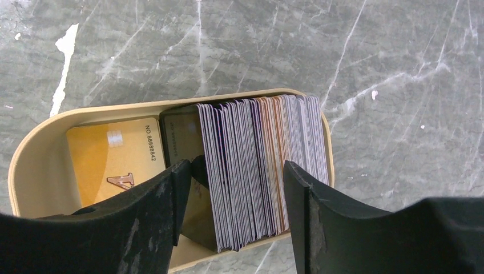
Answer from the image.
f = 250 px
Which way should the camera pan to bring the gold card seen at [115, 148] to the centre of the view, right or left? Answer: left
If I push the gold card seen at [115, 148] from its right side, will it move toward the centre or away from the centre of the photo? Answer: away from the centre
